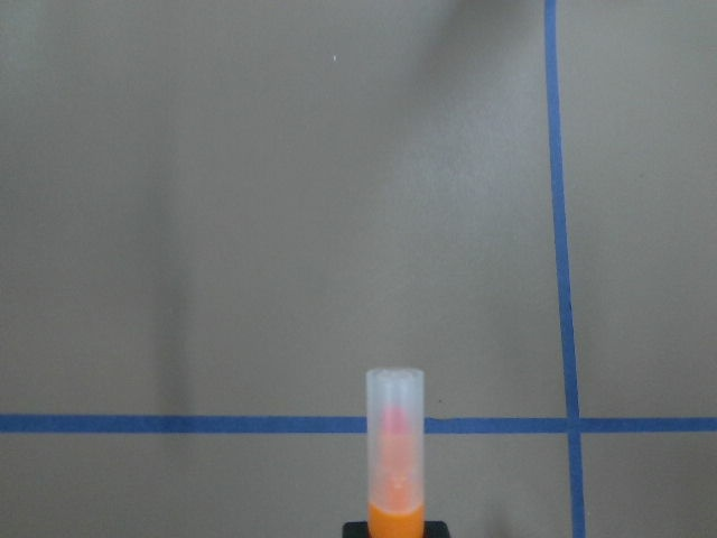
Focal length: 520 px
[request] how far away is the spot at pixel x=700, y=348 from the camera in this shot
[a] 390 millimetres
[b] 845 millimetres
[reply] a
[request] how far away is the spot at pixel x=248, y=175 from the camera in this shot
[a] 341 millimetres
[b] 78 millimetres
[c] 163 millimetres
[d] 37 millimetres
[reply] a
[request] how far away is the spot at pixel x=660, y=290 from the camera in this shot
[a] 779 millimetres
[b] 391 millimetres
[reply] b
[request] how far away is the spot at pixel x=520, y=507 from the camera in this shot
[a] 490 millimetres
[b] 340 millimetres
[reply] b
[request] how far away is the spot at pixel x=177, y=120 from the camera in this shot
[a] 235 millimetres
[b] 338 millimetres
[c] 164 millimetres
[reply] b
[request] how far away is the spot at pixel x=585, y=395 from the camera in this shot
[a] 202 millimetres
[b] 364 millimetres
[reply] b
